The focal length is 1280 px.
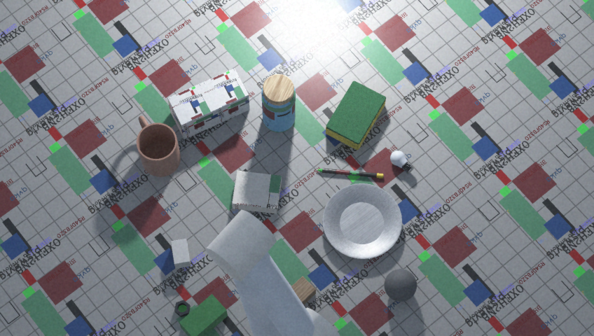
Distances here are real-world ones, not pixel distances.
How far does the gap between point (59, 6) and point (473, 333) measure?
102.4 cm

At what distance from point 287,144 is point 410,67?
11.31 inches

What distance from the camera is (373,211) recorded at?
2367 mm

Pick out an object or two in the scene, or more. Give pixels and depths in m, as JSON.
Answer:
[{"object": "block", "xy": [204, 318], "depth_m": 2.253}, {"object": "ball", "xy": [400, 285], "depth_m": 2.262}]

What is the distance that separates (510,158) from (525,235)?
0.154 m

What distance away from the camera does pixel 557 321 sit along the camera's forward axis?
2300 mm

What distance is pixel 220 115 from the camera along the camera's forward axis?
2402 millimetres

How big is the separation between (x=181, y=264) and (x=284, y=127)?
32.5 centimetres

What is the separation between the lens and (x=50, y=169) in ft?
7.865

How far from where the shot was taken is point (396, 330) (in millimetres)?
2293

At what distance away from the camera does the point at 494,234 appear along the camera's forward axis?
7.734 feet

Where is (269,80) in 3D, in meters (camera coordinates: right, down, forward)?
(-0.050, -0.159, 2.309)

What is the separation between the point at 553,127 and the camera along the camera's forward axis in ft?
7.982

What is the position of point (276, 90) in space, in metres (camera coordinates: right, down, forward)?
(-0.037, -0.140, 2.302)

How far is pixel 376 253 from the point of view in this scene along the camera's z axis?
232.4cm

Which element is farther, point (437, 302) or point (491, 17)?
point (491, 17)

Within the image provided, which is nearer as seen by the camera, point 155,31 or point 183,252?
point 183,252

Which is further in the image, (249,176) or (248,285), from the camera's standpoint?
(249,176)
